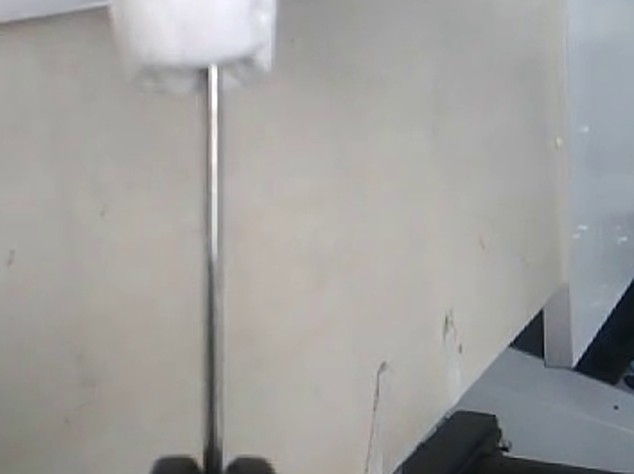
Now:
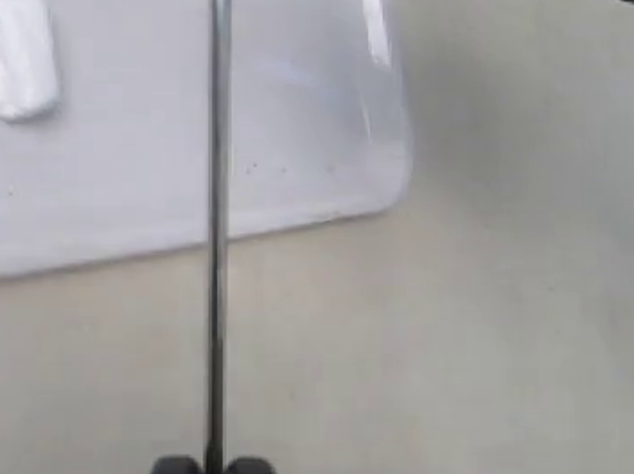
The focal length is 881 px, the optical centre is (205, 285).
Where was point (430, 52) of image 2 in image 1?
out of view
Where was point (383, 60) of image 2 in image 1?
out of view
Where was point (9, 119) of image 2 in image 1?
out of view
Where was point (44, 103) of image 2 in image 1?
out of view
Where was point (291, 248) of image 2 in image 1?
[97, 30]
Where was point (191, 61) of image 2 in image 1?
out of view
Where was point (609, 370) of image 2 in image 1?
[432, 164]
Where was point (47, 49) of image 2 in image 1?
out of view
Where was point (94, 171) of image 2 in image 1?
out of view
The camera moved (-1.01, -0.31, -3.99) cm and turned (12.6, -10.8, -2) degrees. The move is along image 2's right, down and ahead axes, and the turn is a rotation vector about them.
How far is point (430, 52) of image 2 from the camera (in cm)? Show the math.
Same point in image 1: out of view, so can't triangulate
Depth by eye ≈ 39.8 cm
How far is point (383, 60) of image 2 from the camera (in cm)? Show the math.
Same point in image 1: out of view, so can't triangulate
Depth by eye ≈ 36.2 cm
